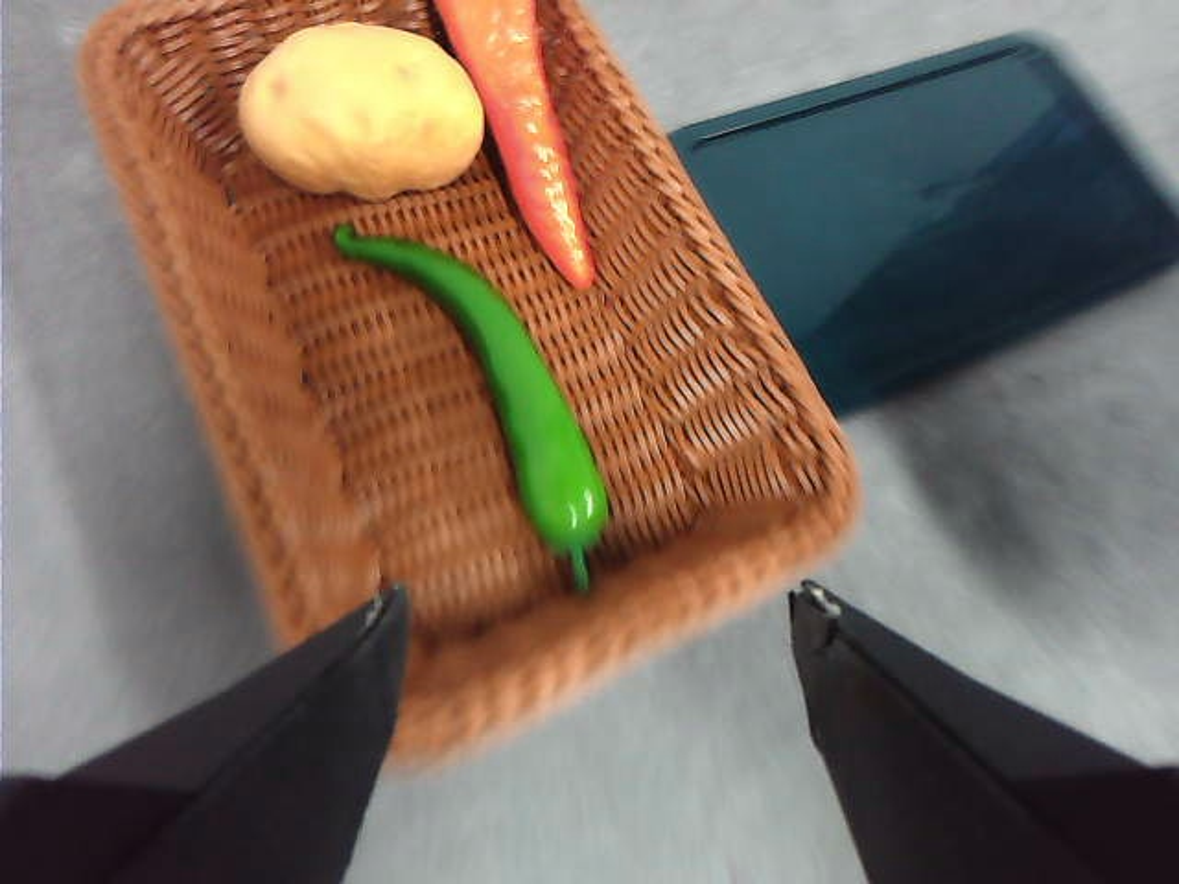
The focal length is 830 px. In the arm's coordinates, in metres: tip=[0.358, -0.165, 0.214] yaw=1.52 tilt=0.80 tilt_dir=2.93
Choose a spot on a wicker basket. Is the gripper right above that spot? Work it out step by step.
Wicker basket: pixel (183, 350)
Where the gripper would land: (523, 751)
Error right in the image ≈ -0.116 m
Error up in the image ≈ 0.115 m
Image right, in the arm's axes = (cos(yaw), sin(yaw)) = (cos(1.52), sin(1.52)) = (0.051, 0.999)
Image up, in the arm's axes = (-sin(yaw), cos(yaw)) = (-0.999, 0.051)
Move = error right * image right + error up * image up = -0.116 * (0.051, 0.999) + 0.115 * (-0.999, 0.051) = (-0.121, -0.110) m
Goal = tip + move = (0.358, -0.165) + (-0.121, -0.110) = (0.237, -0.275) m
Distance to move = sqrt((-0.121)^2 + (-0.110)^2) = 0.164 m
Lined up (within 0.02 m)? 0.164 >= 0.02, so no
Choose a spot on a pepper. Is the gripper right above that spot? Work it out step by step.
Pepper: pixel (525, 395)
Where the gripper would land: (523, 751)
Error right in the image ≈ -0.006 m
Error up in the image ≈ 0.119 m
Image right, in the arm's axes = (cos(yaw), sin(yaw)) = (cos(1.52), sin(1.52)) = (0.051, 0.999)
Image up, in the arm's axes = (-sin(yaw), cos(yaw)) = (-0.999, 0.051)
Move = error right * image right + error up * image up = -0.006 * (0.051, 0.999) + 0.119 * (-0.999, 0.051) = (-0.119, 0.000) m
Goal = tip + move = (0.358, -0.165) + (-0.119, 0.000) = (0.239, -0.165) m
Distance to move = sqrt((-0.119)^2 + 0.000^2) = 0.119 m
Lined up (within 0.02 m)? 0.119 >= 0.02, so no
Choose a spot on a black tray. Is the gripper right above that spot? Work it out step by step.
Black tray: pixel (920, 212)
Where the gripper would land: (523, 751)
Error right in the image ≈ 0.190 m
Error up in the image ≈ 0.254 m
Image right, in the arm's axes = (cos(yaw), sin(yaw)) = (cos(1.52), sin(1.52)) = (0.051, 0.999)
Image up, in the arm's axes = (-sin(yaw), cos(yaw)) = (-0.999, 0.051)
Move = error right * image right + error up * image up = 0.190 * (0.051, 0.999) + 0.254 * (-0.999, 0.051) = (-0.244, 0.203) m
Goal = tip + move = (0.358, -0.165) + (-0.244, 0.203) = (0.114, 0.038) m
Distance to move = sqrt((-0.244)^2 + 0.203^2) = 0.317 m
Lined up (within 0.02 m)? 0.317 >= 0.02, so no
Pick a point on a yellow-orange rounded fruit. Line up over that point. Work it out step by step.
Yellow-orange rounded fruit: pixel (358, 109)
Where the gripper would land: (523, 751)
Error right in the image ≈ -0.072 m
Error up in the image ≈ 0.219 m
Image right, in the arm's axes = (cos(yaw), sin(yaw)) = (cos(1.52), sin(1.52)) = (0.051, 0.999)
Image up, in the arm's axes = (-sin(yaw), cos(yaw)) = (-0.999, 0.051)
Move = error right * image right + error up * image up = -0.072 * (0.051, 0.999) + 0.219 * (-0.999, 0.051) = (-0.222, -0.061) m
Goal = tip + move = (0.358, -0.165) + (-0.222, -0.061) = (0.136, -0.226) m
Distance to move = sqrt((-0.222)^2 + (-0.061)^2) = 0.230 m
Lined up before moving (within 0.02 m)? 0.230 >= 0.02, so no
